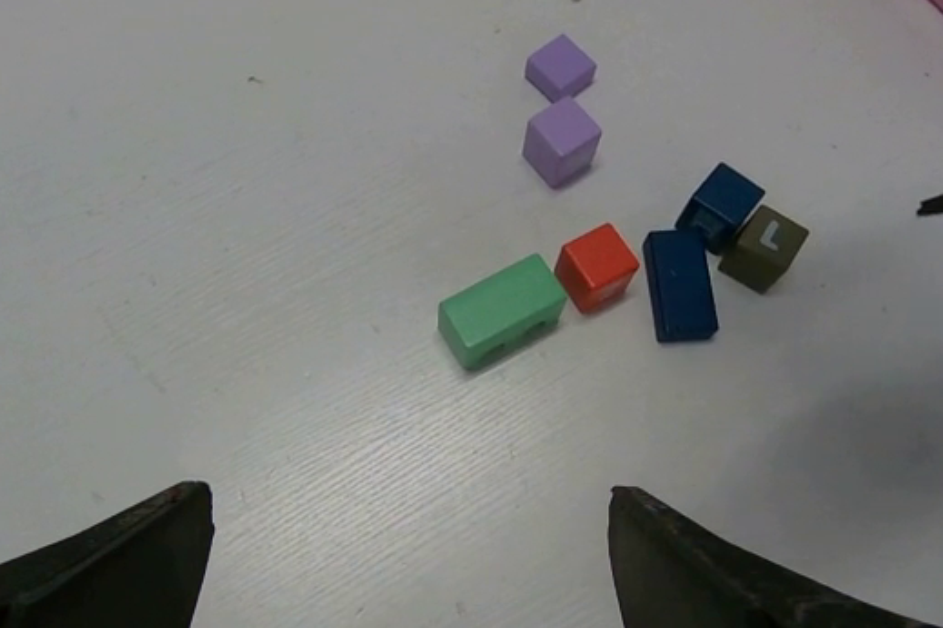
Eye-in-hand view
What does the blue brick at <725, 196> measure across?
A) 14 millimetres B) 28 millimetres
B)
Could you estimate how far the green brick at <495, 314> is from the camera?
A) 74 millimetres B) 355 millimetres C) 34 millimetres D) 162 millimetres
B)
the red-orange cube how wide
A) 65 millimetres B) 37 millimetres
B)
